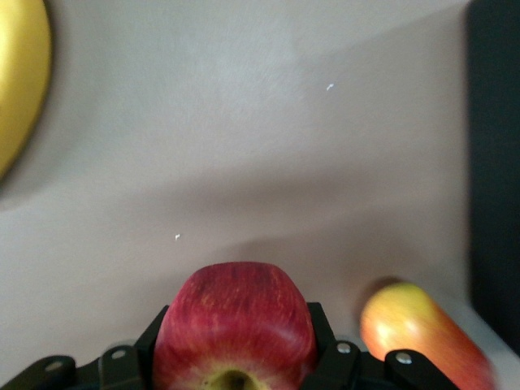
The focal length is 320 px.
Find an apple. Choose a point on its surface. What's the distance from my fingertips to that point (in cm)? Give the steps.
Where the fingertips would meet: pixel (242, 317), depth ≈ 16.4 cm
Apple: pixel (235, 324), depth ≈ 11.3 cm
Ahead = object depth − fingertip depth = 11.3 − 16.4 = -5.1 cm
Right of the fingertips ≈ 0.1 cm
Down from the fingertips ≈ -1.7 cm
Distance = √(ahead² + right² + down²) = √((-5.1)² + 0.1² + (-1.7)²) = 5.4 cm
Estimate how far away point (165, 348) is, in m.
0.11
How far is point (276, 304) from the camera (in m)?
0.12
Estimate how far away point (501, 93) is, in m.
0.19
